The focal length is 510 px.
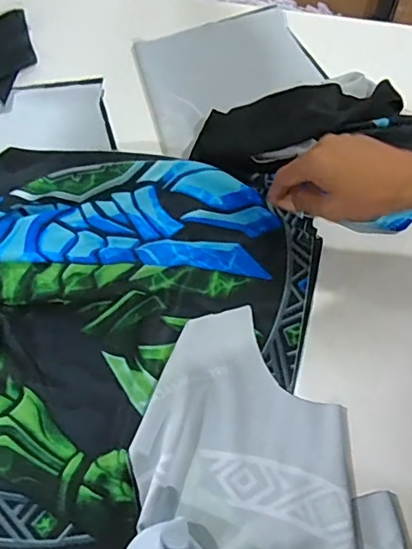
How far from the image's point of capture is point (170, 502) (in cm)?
46.4

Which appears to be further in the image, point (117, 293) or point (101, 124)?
point (101, 124)

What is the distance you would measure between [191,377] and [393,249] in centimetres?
25.6

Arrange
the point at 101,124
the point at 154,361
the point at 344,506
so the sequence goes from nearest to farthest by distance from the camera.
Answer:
the point at 344,506
the point at 154,361
the point at 101,124

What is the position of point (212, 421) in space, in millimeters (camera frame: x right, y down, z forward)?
(6, 144, 497)

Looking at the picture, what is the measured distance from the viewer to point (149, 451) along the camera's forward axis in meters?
0.489

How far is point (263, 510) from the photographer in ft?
1.525

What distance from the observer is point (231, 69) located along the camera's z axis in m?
0.638

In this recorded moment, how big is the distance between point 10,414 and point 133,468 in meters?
0.138

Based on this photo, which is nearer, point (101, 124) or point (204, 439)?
point (204, 439)

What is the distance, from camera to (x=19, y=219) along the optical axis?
0.575m

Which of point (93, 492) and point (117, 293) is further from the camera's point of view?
point (117, 293)

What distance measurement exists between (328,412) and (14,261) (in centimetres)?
36.5

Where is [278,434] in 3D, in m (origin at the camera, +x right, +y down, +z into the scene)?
(0.071, 0.155, 0.491)

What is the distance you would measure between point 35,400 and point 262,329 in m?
0.241

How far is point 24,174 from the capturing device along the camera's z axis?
0.606 m

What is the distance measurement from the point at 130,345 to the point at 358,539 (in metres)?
0.283

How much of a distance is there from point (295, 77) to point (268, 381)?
376mm

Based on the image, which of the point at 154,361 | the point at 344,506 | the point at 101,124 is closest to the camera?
the point at 344,506

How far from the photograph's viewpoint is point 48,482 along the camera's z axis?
49.3 cm

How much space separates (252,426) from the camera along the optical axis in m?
0.494

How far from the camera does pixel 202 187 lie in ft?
1.901

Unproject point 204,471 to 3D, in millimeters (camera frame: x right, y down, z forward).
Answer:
(-1, 188, 482)
